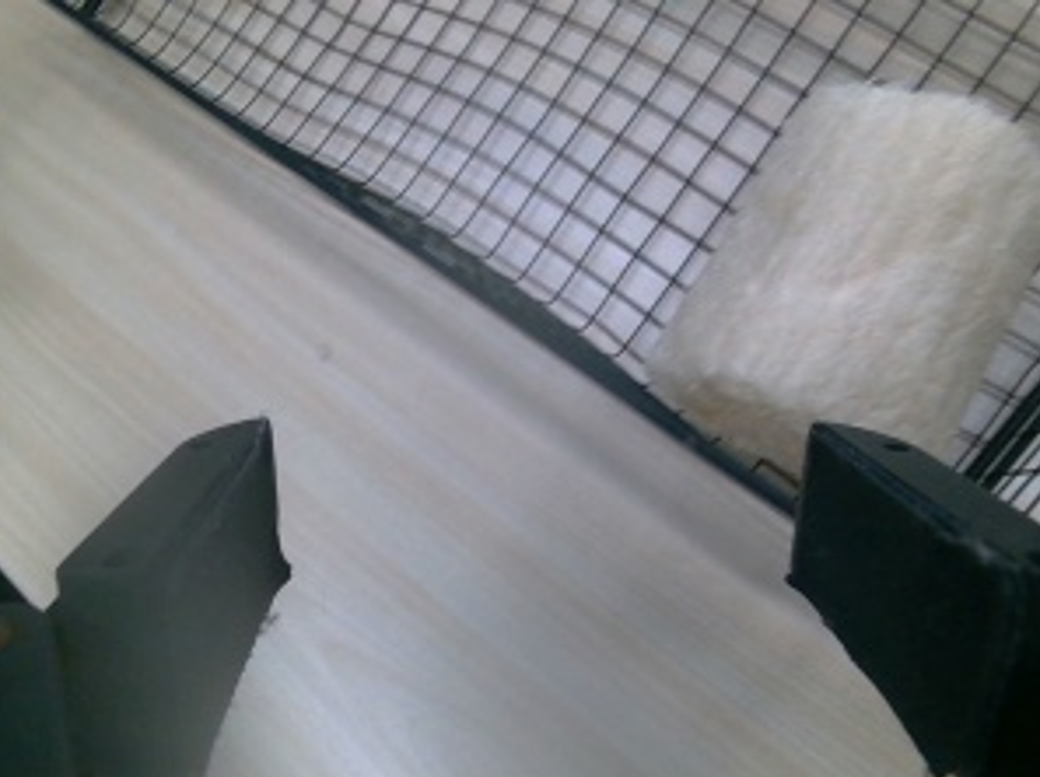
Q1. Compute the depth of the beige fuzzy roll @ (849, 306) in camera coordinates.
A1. The beige fuzzy roll @ (849, 306) sits about 149 mm away.

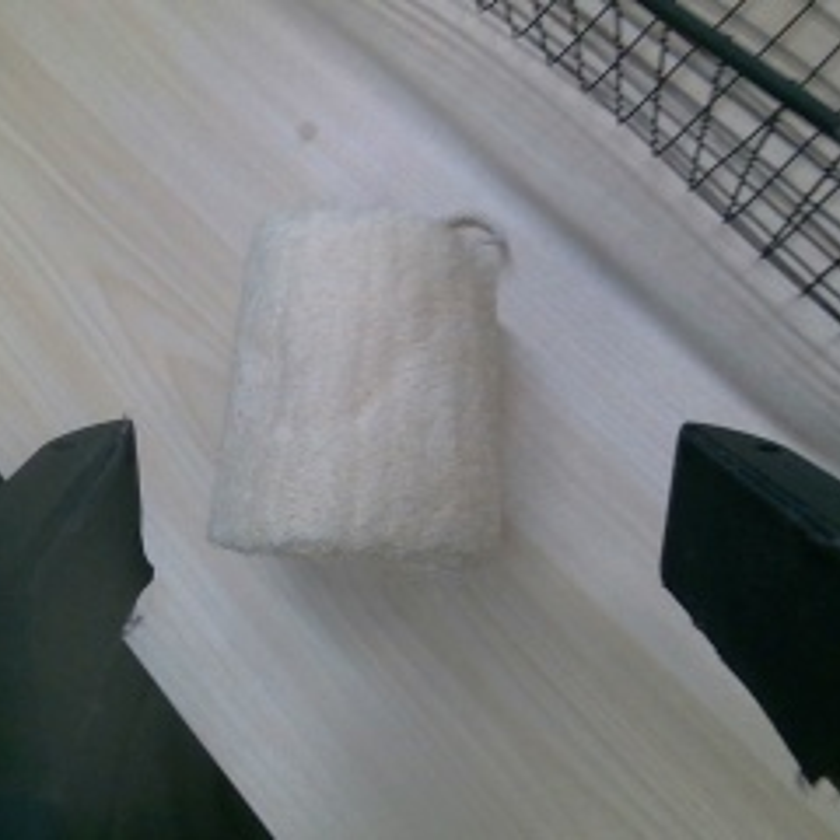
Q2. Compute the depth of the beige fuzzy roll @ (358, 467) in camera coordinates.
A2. The beige fuzzy roll @ (358, 467) sits about 151 mm away.

